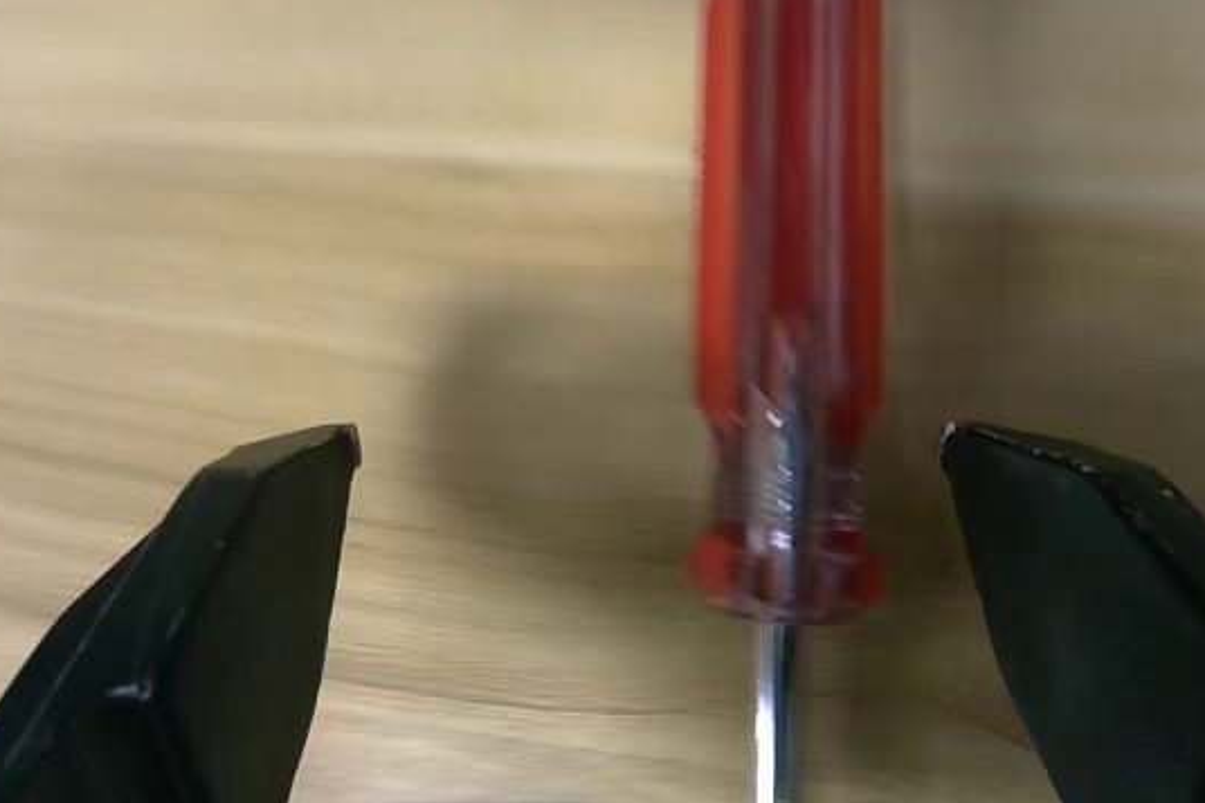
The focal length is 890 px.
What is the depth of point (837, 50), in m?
0.103
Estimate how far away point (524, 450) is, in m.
0.120
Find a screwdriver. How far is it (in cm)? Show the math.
Pixel: (792, 142)
Endpoints: (700, 400), (880, 400)
Span in the image = 880 − 700 = 180 px
Real span ≈ 2.0 cm
Distance from the camera = focal length × real span / span in the image = 890 × 2.0 / 180 = 9.9 cm
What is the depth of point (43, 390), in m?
0.139
